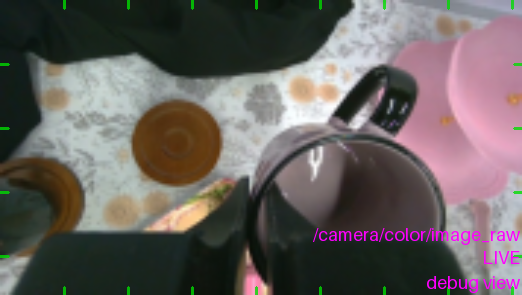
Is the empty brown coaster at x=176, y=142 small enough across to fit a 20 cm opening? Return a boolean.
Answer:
true
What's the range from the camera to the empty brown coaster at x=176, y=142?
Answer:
Maybe 33.4 cm.
